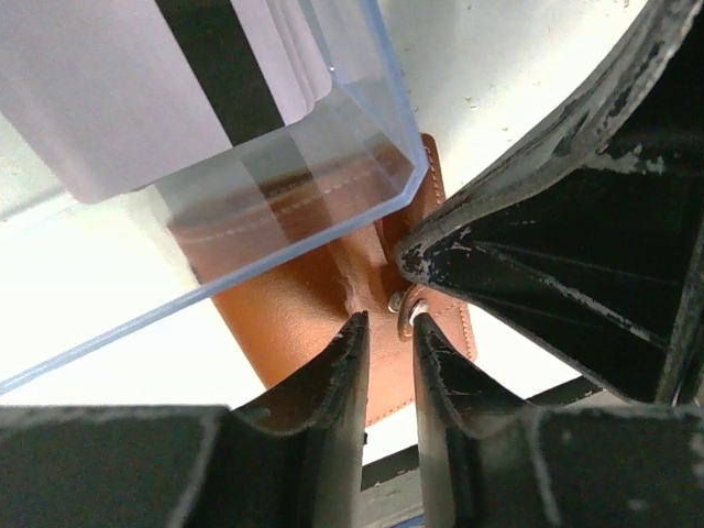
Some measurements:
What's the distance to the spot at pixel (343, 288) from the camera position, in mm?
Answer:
156 mm
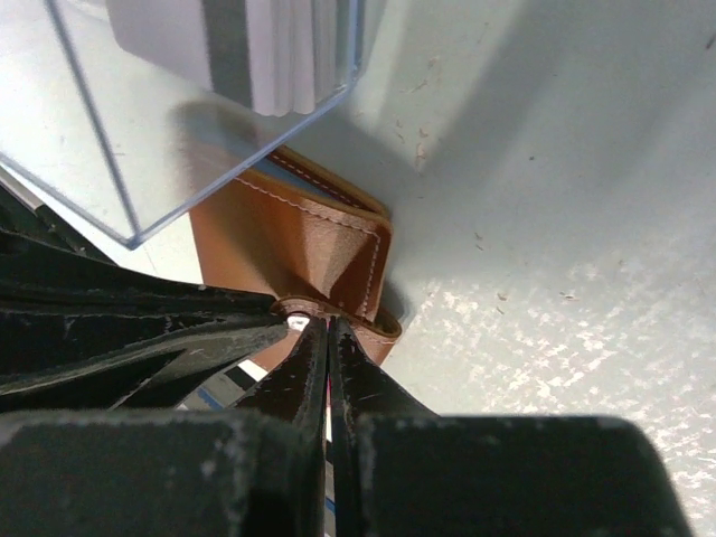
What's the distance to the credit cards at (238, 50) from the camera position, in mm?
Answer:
100 mm
